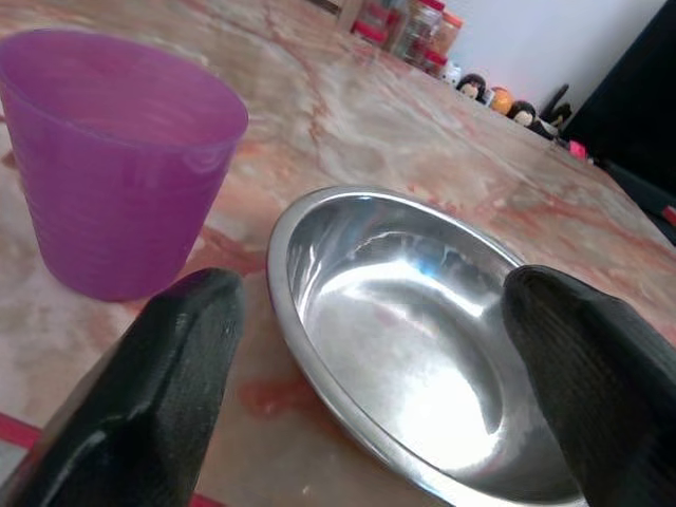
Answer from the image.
The depth at the point at (175,77) is 0.168m.
The point at (624,390) sits 0.063m from the camera.
The point at (186,188) sits 0.138m from the camera.
